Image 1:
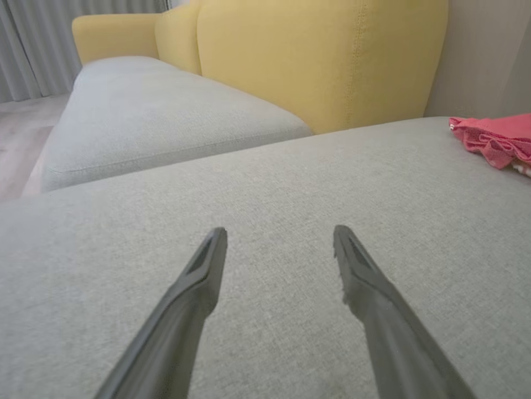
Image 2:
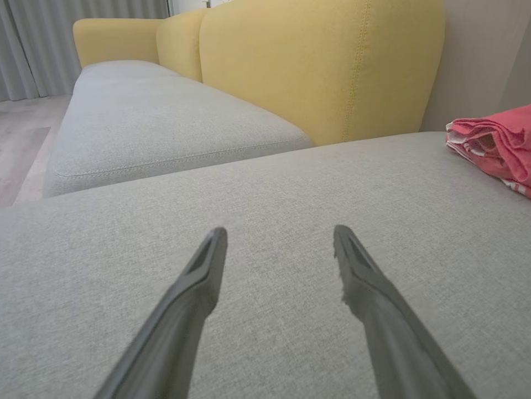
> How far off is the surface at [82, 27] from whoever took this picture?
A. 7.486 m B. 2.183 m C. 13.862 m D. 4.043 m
B.
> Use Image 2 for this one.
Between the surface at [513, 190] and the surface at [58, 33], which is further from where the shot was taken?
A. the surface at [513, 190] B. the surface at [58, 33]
B.
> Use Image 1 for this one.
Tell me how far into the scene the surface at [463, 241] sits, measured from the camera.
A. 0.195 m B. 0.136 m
A.
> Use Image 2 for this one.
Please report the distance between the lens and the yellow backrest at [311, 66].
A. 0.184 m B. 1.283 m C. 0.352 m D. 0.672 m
D.
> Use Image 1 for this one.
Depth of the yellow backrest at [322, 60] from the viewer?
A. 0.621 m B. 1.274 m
A.
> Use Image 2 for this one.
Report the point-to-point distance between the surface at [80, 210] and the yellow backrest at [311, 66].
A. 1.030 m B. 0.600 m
B.
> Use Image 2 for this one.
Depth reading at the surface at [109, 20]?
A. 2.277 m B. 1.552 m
A.
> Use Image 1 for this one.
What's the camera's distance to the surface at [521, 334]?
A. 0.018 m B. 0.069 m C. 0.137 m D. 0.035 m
C.
